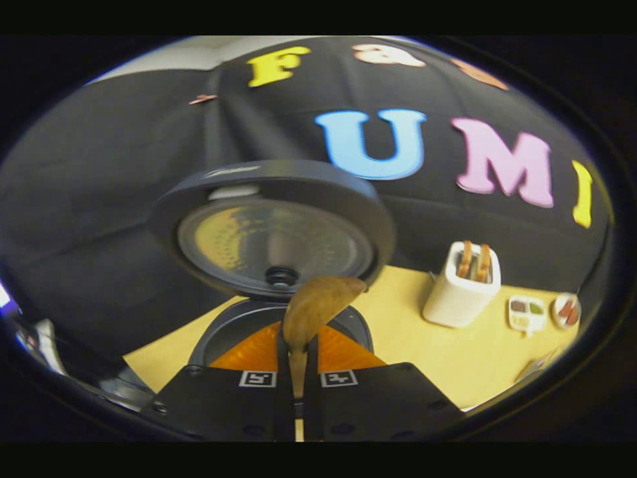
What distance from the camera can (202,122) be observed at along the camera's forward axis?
52.8cm

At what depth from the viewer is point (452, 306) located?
1.039 feet

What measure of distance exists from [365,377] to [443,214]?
1.922 feet

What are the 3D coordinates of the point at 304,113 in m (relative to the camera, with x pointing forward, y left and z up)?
(0.544, 0.030, 0.492)

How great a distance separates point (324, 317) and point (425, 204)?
1.802 ft

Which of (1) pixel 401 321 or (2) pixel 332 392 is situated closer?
(2) pixel 332 392

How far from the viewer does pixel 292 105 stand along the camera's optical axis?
0.540m

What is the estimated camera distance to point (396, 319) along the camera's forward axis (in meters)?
0.426

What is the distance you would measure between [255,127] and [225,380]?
786mm

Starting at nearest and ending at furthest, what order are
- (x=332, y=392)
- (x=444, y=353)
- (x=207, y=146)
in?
1. (x=332, y=392)
2. (x=444, y=353)
3. (x=207, y=146)

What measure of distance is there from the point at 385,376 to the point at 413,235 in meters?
0.593

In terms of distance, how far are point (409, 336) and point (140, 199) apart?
102.0 cm

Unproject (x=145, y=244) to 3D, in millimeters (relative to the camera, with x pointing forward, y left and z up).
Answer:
(540, 647, -6)

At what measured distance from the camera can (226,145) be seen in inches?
24.39

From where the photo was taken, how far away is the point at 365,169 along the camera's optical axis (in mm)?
568

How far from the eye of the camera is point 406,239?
1.974ft

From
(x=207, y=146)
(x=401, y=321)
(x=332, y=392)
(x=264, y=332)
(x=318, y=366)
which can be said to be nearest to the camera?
(x=332, y=392)

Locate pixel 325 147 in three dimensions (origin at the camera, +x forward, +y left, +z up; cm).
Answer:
(58.7, -3.1, 33.7)

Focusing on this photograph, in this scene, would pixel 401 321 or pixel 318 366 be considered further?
pixel 401 321

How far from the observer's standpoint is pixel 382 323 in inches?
16.57

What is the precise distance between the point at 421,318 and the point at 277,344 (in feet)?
1.473

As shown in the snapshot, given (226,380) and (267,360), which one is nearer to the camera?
(226,380)

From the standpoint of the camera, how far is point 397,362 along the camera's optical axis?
0.300 metres
